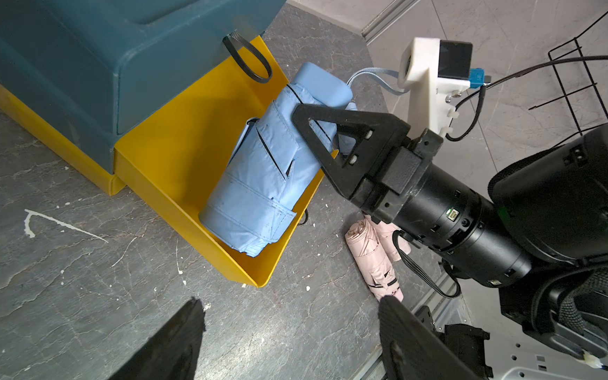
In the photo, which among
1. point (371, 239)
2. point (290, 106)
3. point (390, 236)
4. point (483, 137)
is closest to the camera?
point (290, 106)

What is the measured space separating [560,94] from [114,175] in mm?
814

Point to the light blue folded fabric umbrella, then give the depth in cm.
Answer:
(258,183), 19.0 cm

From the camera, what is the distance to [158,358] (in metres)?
0.065

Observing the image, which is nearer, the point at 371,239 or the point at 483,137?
the point at 371,239

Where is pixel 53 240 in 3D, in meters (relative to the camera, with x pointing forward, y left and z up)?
(0.210, 0.237, -0.044)

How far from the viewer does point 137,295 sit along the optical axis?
0.796ft

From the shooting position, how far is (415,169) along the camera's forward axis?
154mm

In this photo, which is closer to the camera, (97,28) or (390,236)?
(97,28)

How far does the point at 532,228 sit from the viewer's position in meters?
0.149

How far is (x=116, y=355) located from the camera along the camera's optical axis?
0.223 metres

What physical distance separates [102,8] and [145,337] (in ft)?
0.906

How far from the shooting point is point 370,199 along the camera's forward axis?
0.169 meters

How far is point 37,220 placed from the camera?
0.206 m

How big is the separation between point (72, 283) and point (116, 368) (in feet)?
0.288

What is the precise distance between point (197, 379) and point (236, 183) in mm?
222

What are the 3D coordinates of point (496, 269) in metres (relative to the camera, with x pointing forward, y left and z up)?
(0.179, -0.138, -0.053)

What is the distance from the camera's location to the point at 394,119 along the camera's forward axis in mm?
169
